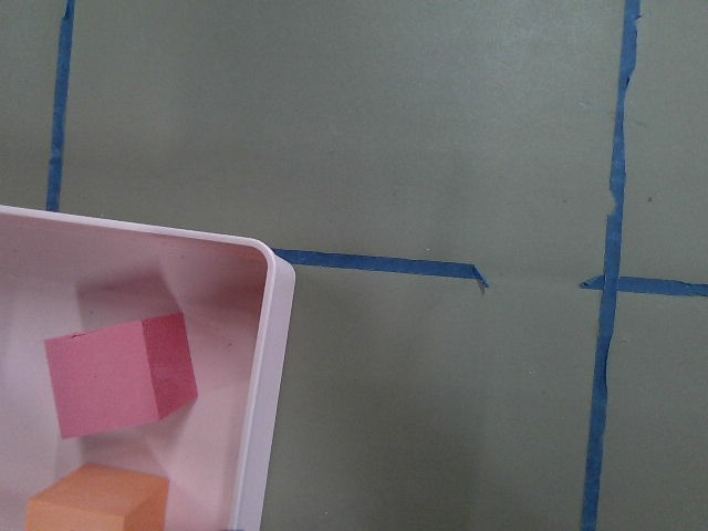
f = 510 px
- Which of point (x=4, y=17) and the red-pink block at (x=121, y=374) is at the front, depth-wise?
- The red-pink block at (x=121, y=374) is nearer.
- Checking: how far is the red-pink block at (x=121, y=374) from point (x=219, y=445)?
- Straight line: 3.7 inches.
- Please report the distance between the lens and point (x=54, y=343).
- 12.2 inches from the camera.
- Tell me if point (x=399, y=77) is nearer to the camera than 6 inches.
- no
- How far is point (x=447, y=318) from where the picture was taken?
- 13.8 inches.
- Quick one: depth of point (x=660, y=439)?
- Roughly 13.3 inches.
